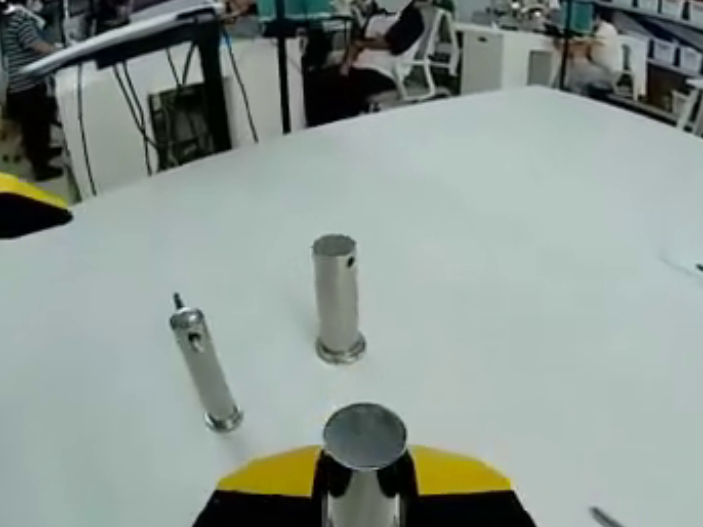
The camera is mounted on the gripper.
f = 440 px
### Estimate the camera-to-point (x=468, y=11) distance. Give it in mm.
around 4971 millimetres

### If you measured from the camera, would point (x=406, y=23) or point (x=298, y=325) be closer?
point (x=298, y=325)

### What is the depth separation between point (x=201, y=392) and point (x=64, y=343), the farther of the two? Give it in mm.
around 55 millimetres

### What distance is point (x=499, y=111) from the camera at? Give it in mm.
around 649 millimetres

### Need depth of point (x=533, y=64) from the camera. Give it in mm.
around 3139 millimetres

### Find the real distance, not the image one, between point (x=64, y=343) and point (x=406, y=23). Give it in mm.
around 2463 millimetres

